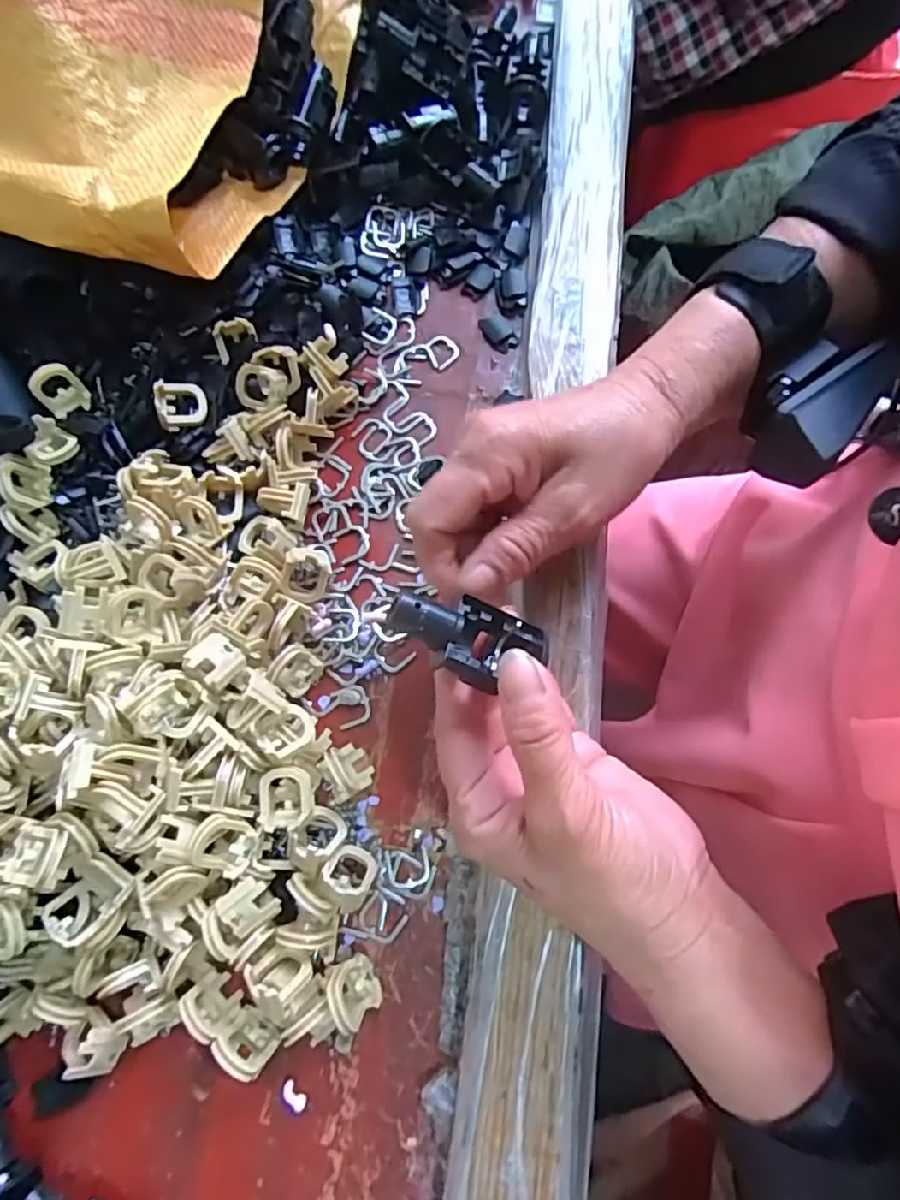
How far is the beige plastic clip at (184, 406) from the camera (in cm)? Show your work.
Edge pixels: (154, 406), (208, 406)
Real span ~ 2.7 cm
Span in the image = 208 - 154 = 54 px
Focal length ~ 630 px
Depth = focal length * real span / span in the image = 630 * 2.7 / 54 = 31.5 cm
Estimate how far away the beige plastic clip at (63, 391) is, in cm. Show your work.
Edge pixels: (41, 366), (86, 411)
Real span ~ 3.2 cm
Span in the image = sqrt((86 - 41)**2 + (411 - 366)**2) = 64 px
Depth = focal length * real span / span in the image = 630 * 3.2 / 64 = 31.5 cm
